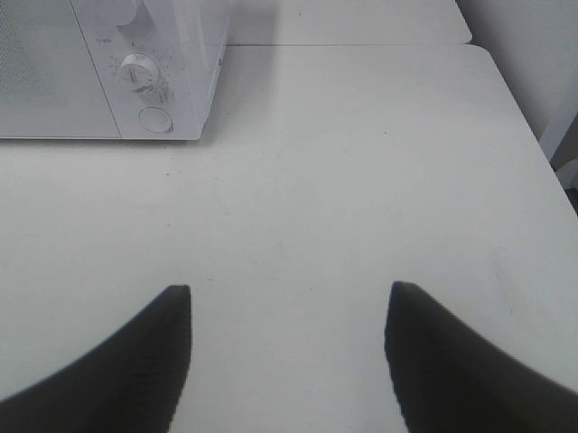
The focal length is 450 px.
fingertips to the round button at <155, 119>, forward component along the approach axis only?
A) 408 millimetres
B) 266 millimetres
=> A) 408 millimetres
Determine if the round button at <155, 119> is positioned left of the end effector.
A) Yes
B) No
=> A) Yes
